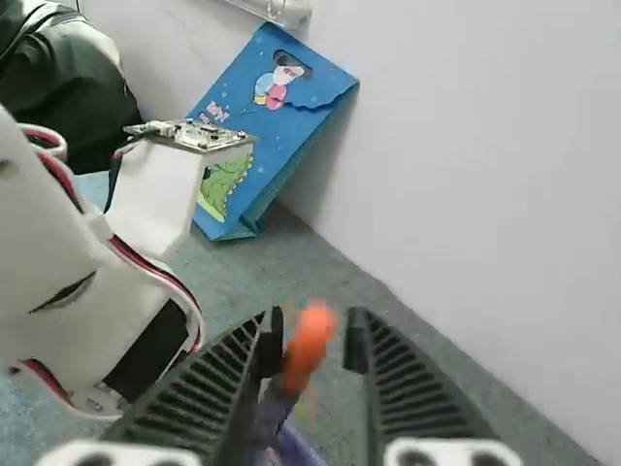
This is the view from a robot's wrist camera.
Estimate the true distance between the point at column 516, row 346 and the point at column 126, row 264. [millimetres]
Answer: 429 mm
Estimate the true distance between the point at column 364, row 127 and the point at column 427, row 259. [millimetres]
Answer: 176 mm
Estimate the true distance between the point at column 601, row 142 and the point at column 601, row 69. [millimetres]
Answer: 59 mm
